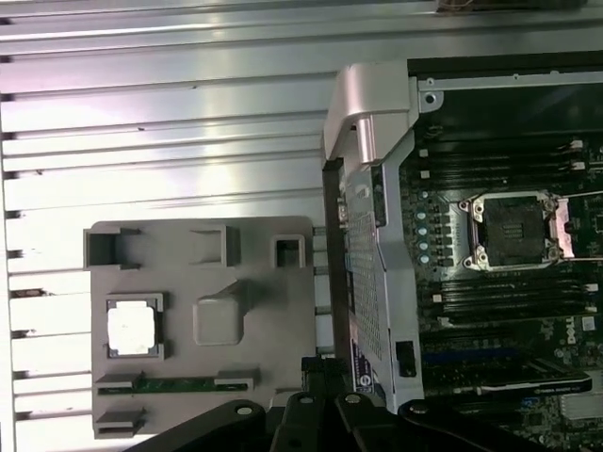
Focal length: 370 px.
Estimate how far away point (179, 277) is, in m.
0.364
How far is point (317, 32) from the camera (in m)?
0.384
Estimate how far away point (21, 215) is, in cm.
37.6
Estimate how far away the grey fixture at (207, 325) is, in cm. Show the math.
True span: about 21.7 cm
Edge pixels: (92, 330), (314, 322)
Span in the image = sqrt((314 - 92)^2 + (330 - 322)^2) = 222 px
Depth = focal length * true span / span in the image = 370 * 21.7 / 222 = 36.2 cm
